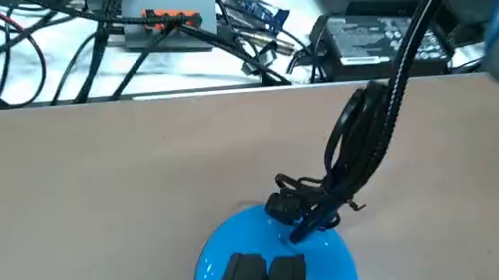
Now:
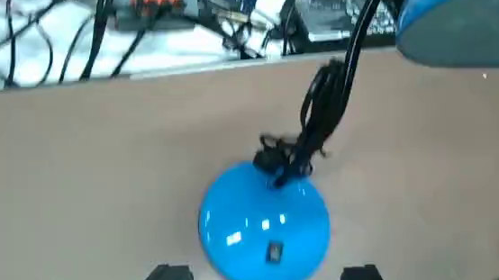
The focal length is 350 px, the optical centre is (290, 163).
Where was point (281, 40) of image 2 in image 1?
[309, 64]
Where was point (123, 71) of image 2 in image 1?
[126, 93]
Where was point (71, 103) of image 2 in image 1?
[60, 128]
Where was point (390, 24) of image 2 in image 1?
[435, 50]
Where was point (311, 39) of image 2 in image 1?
[344, 62]
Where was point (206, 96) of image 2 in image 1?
[218, 124]
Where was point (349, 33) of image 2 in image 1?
[387, 57]
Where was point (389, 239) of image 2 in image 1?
out of view
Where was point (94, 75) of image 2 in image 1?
[92, 96]
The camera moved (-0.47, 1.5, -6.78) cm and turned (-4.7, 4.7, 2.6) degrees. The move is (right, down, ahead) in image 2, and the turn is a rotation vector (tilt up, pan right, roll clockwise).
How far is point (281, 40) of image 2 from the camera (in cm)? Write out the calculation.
In image 1: (309, 64)
Lens distortion: small
Corrected for the turn = (309, 64) rotated by (4.7, -4.7, -2.6) degrees = (275, 32)
Shift in y = 32 - 40 = -8 px, too small to triangulate
Depth by eye: about 49.1 cm
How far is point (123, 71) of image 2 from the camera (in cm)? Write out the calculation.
In image 1: (126, 93)
Lens distortion: small
Corrected for the turn = (126, 93) rotated by (4.7, -4.7, -2.6) degrees = (82, 67)
Shift in x = 82 - 123 = -41 px
Pixels from centre = 82 - 290 = -208 px
Depth = (focal length * move right - pixels from centre * move ahead) / shift = (350 * (-0.47) - (-208) * (-6.78)) / (-41) = (-164.5 - 1410.24) / (-41) = -1574.74 / (-41) = 38.4 cm
